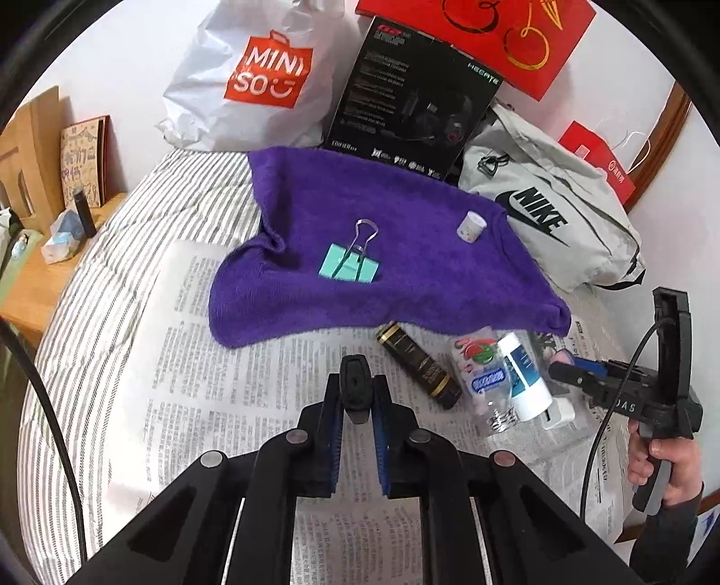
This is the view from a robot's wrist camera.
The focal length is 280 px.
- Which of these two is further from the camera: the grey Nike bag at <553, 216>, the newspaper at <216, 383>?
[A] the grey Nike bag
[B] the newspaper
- A
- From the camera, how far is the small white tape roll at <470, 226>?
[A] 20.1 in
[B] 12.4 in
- B
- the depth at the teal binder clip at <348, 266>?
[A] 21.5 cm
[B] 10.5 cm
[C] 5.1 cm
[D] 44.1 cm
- A
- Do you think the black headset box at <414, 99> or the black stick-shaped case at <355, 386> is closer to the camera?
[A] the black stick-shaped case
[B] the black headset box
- A
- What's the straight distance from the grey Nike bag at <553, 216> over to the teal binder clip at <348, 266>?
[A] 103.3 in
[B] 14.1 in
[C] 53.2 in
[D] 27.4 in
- B
